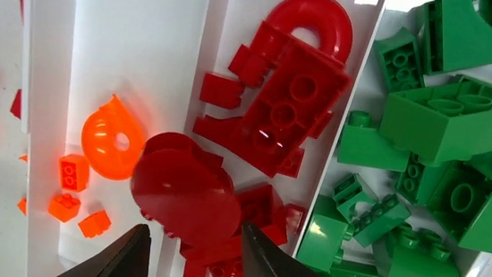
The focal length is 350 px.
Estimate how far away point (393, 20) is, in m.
0.17
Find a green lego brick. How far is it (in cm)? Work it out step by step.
Pixel: (389, 213)
Edge pixels: (355, 239), (402, 203)
Span in pixels = √((402 − 355)² + (239 − 203)²) = 59 px
True span ≈ 3.1 cm
Depth = focal length × true span ÷ span in pixels = 350 × 3.1 ÷ 59 = 18.4 cm
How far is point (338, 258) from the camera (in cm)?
19.7
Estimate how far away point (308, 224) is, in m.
0.20
